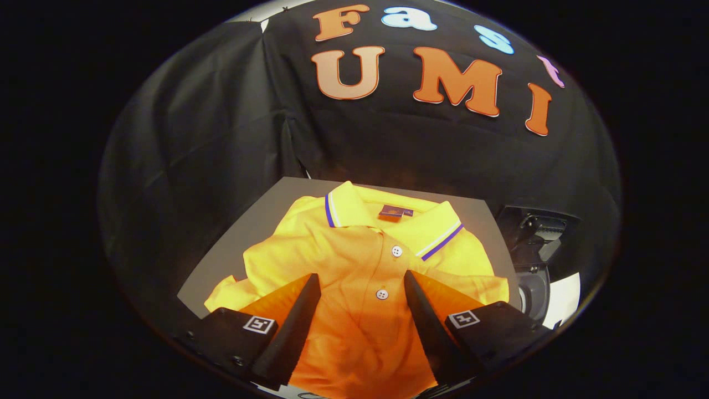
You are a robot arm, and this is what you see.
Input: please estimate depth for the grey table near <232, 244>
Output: About 0.232m from the camera.
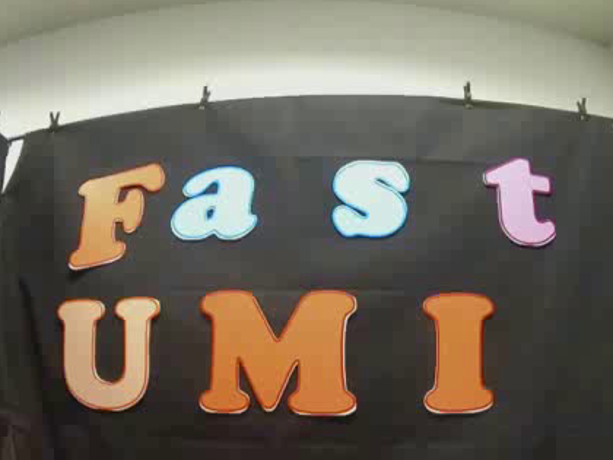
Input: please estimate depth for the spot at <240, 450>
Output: About 1.032m from the camera.
